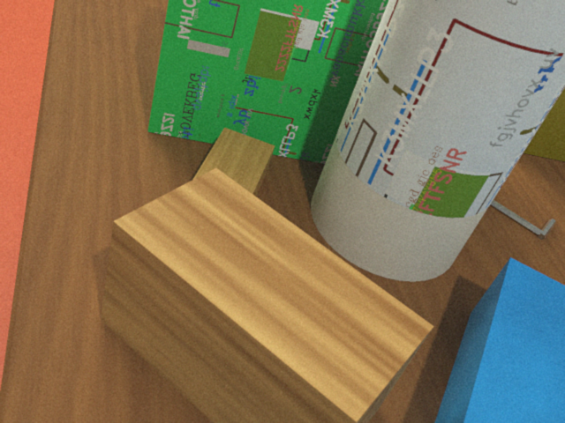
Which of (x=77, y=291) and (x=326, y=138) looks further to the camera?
(x=326, y=138)

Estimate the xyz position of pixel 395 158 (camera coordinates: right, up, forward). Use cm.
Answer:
(4.4, 2.1, 25.0)

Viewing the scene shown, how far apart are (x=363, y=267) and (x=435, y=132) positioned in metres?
0.076

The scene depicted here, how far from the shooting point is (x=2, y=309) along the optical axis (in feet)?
3.951

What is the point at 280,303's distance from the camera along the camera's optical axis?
190 millimetres

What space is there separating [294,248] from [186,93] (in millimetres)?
127

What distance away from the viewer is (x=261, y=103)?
1.020 feet

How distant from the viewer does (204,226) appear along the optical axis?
206mm

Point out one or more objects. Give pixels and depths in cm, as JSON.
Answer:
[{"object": "hex key", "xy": [523, 222], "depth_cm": 34.3}]

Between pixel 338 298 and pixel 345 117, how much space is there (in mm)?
104

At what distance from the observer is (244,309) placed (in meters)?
0.184

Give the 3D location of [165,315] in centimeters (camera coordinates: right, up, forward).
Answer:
(-3.7, -3.3, 20.1)

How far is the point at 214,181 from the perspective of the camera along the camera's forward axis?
0.225m

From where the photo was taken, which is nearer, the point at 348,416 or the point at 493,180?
the point at 348,416

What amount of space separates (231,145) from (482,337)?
0.140m

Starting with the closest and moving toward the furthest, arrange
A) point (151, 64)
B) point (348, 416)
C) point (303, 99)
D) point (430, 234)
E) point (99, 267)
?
point (348, 416)
point (99, 267)
point (430, 234)
point (303, 99)
point (151, 64)

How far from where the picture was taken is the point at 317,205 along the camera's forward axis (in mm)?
298

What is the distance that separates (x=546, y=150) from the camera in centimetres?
40.7
